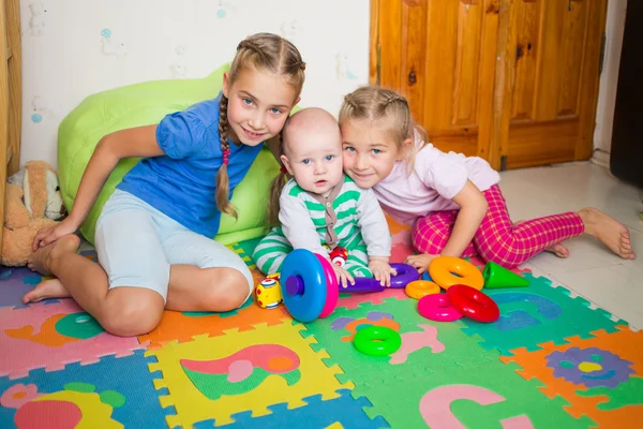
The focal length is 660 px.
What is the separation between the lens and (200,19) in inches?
89.4

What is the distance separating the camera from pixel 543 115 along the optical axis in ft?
9.39

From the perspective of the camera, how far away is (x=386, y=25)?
255 centimetres

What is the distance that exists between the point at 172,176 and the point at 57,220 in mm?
565

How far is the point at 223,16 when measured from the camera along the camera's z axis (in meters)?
2.30

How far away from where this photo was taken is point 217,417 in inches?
47.1

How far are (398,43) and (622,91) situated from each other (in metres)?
0.87

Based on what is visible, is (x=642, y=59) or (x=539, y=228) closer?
(x=539, y=228)

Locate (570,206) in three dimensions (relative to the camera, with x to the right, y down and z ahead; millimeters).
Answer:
(903, -29, 2373)

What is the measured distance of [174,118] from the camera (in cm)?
162

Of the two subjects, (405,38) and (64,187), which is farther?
(405,38)

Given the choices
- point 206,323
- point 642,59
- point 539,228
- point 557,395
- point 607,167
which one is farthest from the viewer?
point 607,167

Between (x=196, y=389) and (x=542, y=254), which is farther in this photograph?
(x=542, y=254)

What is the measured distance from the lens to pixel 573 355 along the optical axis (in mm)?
1400

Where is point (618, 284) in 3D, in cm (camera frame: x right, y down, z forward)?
(80, 19, 175)

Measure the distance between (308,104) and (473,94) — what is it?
724 mm

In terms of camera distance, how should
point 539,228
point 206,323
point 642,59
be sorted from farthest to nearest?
point 642,59 → point 539,228 → point 206,323

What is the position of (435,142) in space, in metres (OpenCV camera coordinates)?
(0.47, -0.30, 2.72)

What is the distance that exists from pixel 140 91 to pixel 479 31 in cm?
140

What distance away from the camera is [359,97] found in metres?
1.67

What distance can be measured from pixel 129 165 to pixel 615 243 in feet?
4.72

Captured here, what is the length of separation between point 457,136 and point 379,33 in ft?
1.78

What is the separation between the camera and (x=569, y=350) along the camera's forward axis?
4.66 ft
